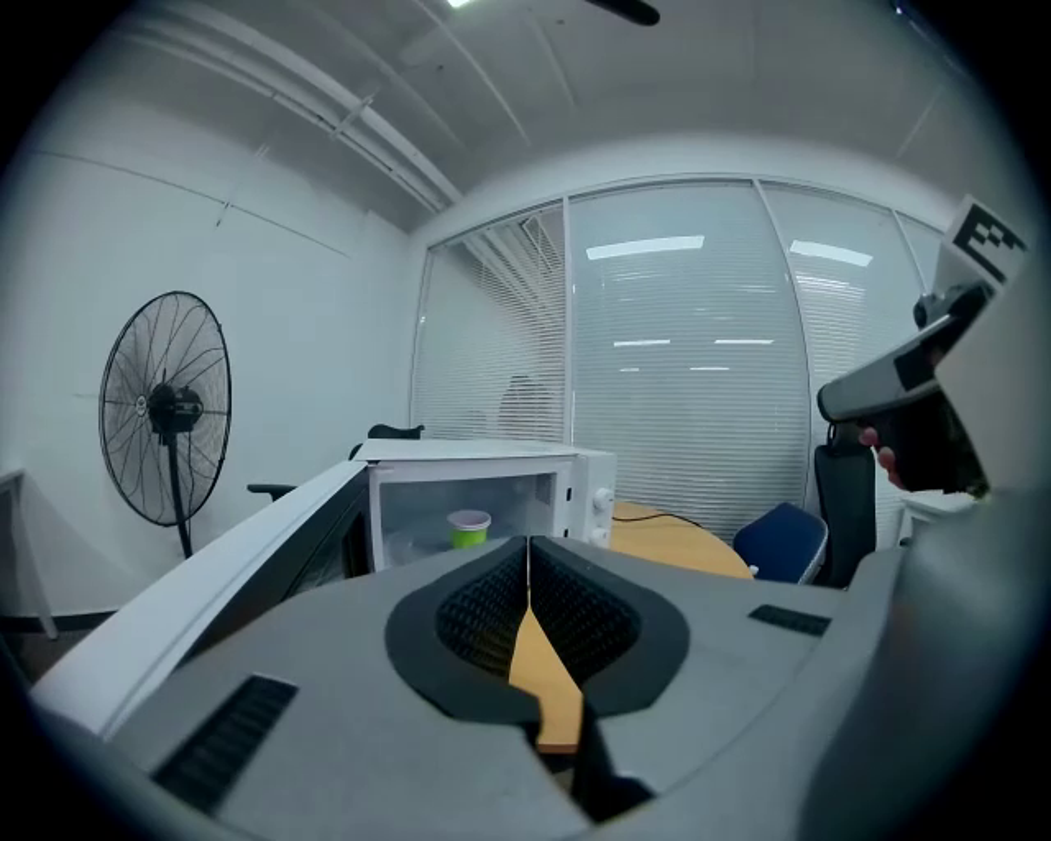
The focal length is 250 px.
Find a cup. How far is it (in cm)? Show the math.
Pixel: (470, 528)
Endpoints: (451, 531), (490, 524)
Size in the image = sqrt((490 - 451)**2 + (531 - 524)**2) = 40 px
Actual size ~ 6.8 cm
Depth = focal length * actual size / size in the image = 250 * 6.8 / 40 = 42.5 cm
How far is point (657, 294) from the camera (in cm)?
102.7
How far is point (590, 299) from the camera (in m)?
1.17
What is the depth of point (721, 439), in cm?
88.8
